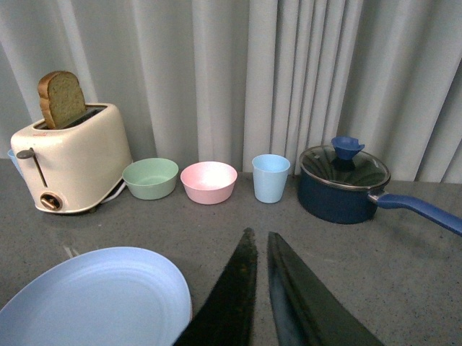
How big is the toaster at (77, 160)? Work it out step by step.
Physical size ≈ 21.2 cm
Edge pixels: (24, 178), (127, 144)
Apparent size = √((127 − 24)² + (178 − 144)²) = 108 px
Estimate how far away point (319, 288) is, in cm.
7.1
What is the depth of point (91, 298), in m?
0.38
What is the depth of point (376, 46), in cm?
54.8
